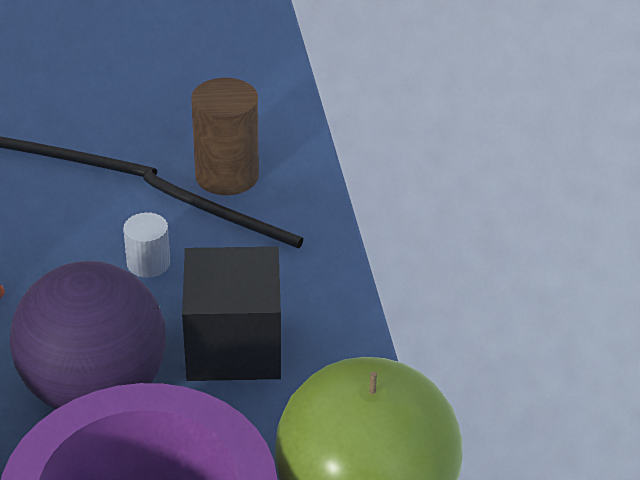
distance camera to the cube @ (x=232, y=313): 60.4 cm.
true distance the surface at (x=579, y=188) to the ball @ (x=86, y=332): 166.2 cm.
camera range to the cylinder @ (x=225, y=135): 70.3 cm.
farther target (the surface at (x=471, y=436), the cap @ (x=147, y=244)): The surface at (x=471, y=436).
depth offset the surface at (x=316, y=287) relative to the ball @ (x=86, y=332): 10.7 cm.
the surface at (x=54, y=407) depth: 59.4 cm.
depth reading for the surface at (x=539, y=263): 202.5 cm.
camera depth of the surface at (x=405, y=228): 207.7 cm.
